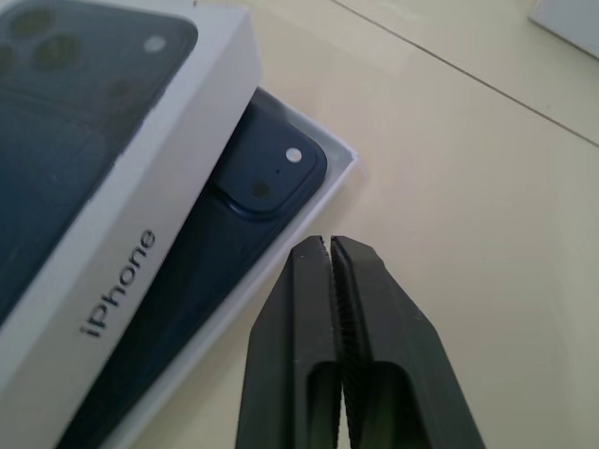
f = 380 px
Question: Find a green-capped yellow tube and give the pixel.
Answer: not found

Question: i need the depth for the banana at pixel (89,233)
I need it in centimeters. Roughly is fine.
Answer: banana not found

